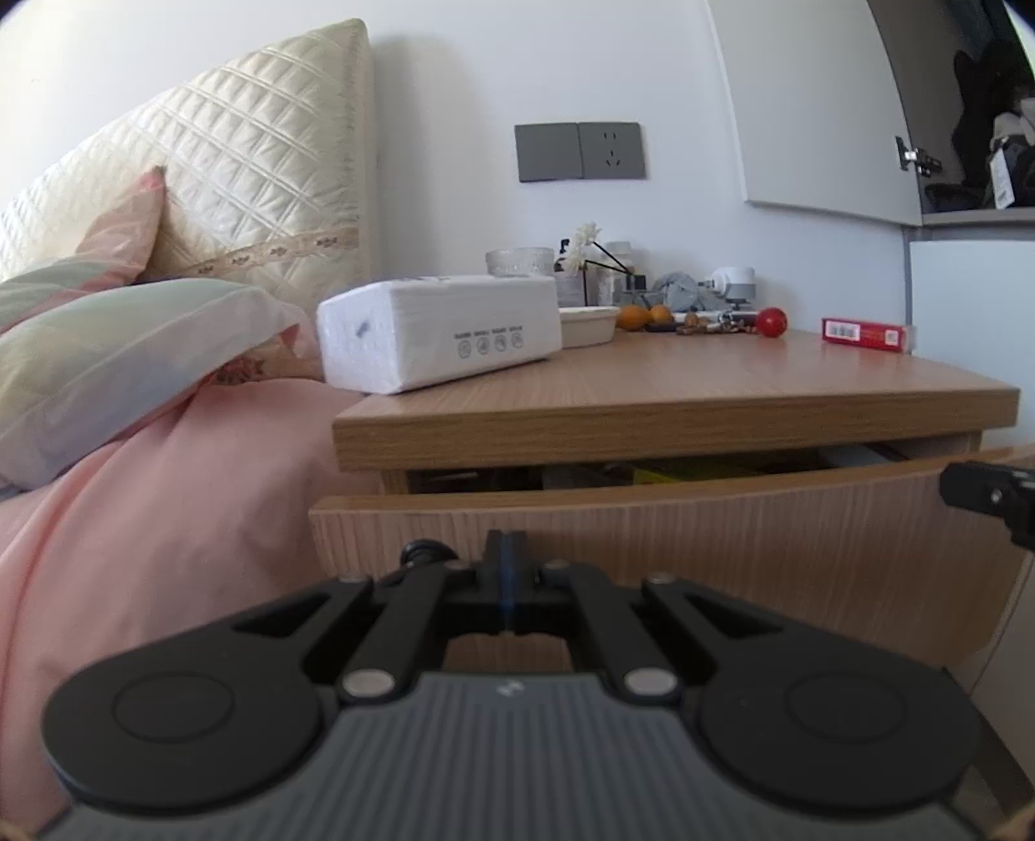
the white tissue pack near <440, 334> how wide
Measure in cm.
5.7
Roughly how long would you say the white tissue pack near <440, 334> is? Measure in cm.
15.9
Any idea how far the white tissue pack near <440, 334> is from the pink bed near <130, 505>? Measure in cm.
19.4
